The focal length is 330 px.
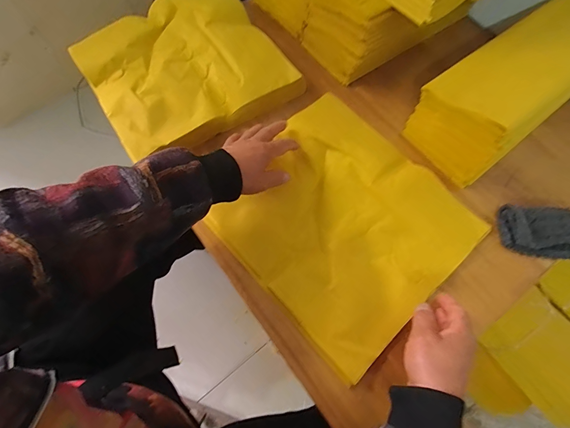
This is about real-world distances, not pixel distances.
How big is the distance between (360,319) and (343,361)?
2.09 inches

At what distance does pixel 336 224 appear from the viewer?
45.5 cm

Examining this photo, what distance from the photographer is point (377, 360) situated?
15.89 inches

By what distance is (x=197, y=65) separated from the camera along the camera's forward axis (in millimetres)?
501

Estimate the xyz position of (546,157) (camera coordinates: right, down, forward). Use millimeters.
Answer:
(418, -91, 566)

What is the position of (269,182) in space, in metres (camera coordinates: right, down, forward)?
(-0.020, -0.038, 0.406)

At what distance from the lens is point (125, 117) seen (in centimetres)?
45.5

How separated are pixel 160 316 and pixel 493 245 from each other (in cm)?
71.1

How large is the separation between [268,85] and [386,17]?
7.49 inches

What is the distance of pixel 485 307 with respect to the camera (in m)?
0.450

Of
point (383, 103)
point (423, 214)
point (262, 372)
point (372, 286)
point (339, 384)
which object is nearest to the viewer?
point (339, 384)

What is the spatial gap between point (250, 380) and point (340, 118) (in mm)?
657

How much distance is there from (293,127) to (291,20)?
0.750ft

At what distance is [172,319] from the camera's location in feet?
2.660

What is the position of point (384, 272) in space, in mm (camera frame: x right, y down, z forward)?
(128, 76, 442)

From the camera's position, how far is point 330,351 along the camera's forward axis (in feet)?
1.302

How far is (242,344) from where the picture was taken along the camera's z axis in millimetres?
817

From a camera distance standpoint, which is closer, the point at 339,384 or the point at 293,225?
the point at 339,384

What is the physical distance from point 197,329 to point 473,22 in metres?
0.890

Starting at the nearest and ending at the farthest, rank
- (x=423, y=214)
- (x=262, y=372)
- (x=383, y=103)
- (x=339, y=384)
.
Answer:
(x=339, y=384) < (x=423, y=214) < (x=383, y=103) < (x=262, y=372)

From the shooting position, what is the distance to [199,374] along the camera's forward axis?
788 mm

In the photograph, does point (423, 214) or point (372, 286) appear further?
point (423, 214)

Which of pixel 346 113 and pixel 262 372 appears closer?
pixel 346 113
